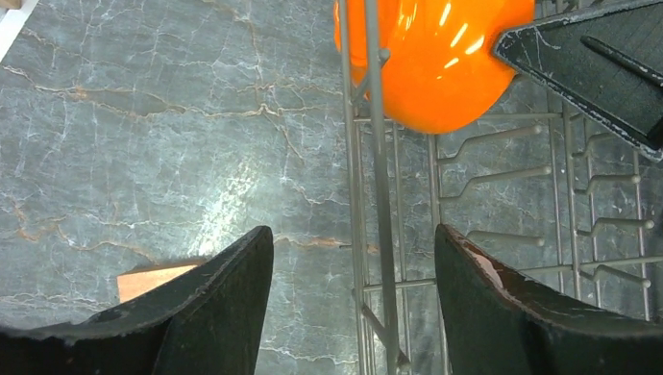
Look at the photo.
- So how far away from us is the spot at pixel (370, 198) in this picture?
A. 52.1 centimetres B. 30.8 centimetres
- B
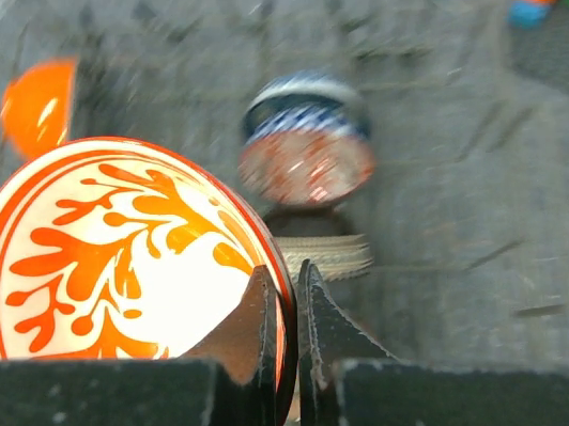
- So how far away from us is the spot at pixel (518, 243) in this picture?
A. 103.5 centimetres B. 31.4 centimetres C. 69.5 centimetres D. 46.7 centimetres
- D
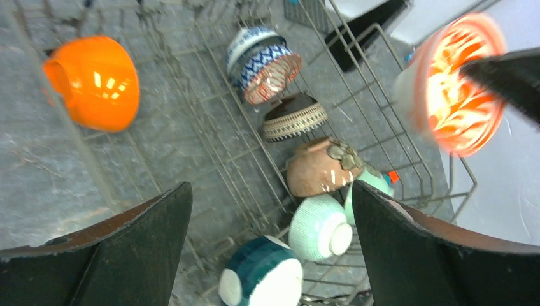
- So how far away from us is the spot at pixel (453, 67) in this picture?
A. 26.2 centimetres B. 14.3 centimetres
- A
